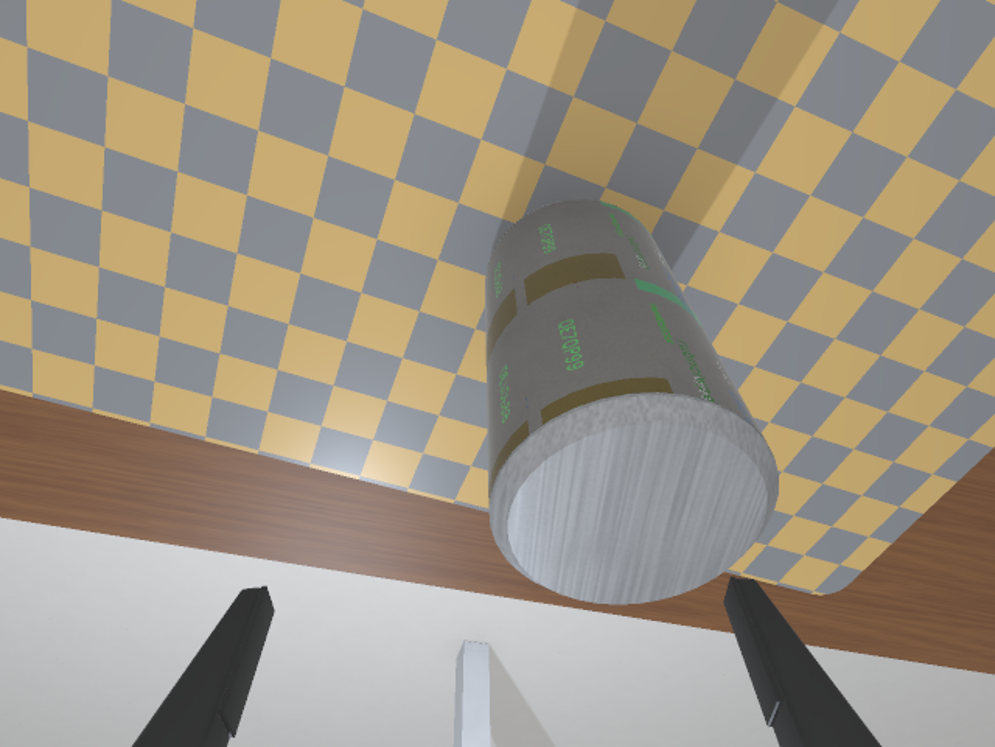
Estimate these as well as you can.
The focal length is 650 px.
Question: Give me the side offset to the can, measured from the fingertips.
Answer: 2.3 centimeters right.

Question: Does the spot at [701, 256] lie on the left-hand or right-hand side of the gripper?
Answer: Right.

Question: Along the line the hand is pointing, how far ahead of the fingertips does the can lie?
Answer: About 2.2 centimeters.

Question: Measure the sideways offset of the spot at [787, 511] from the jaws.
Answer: 14.5 centimeters right.

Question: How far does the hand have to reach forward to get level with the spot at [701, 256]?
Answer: About 14.3 centimeters.

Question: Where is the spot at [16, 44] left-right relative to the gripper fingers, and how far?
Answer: 14.4 centimeters left.

